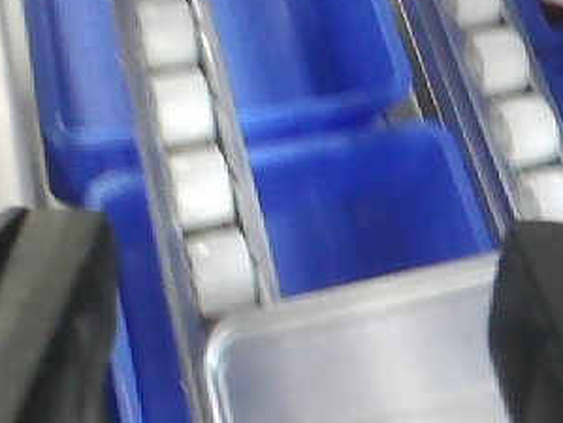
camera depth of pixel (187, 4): 40.4 centimeters
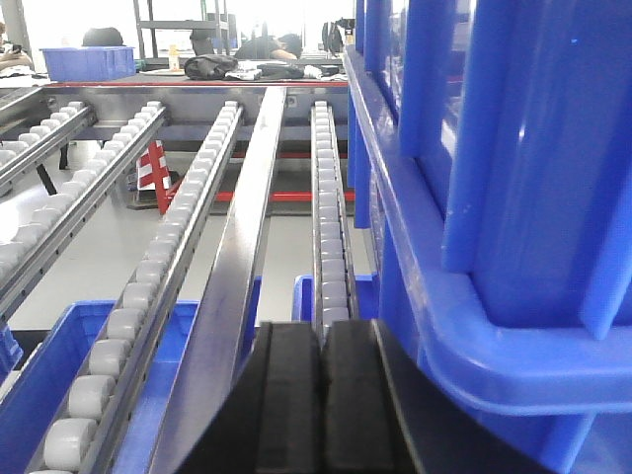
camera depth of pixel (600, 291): 14.7 centimeters
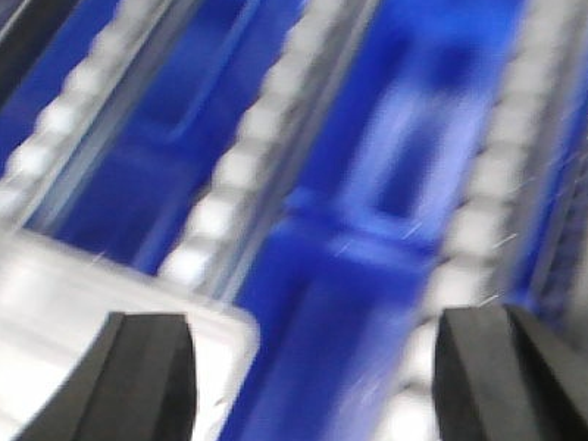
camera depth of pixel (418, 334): 39.6 centimeters
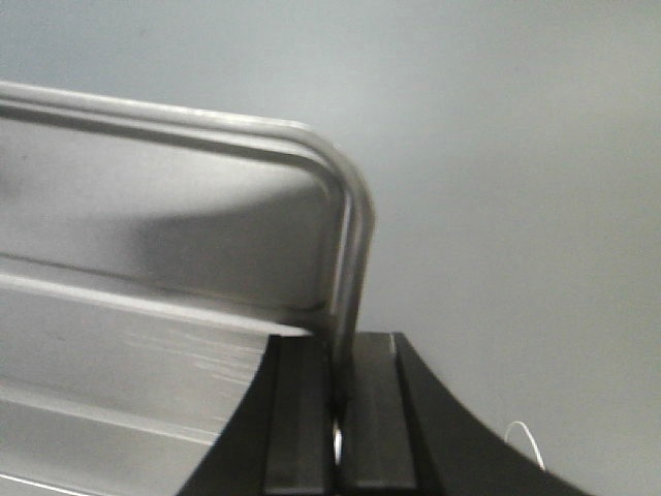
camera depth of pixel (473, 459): 7.0 centimeters
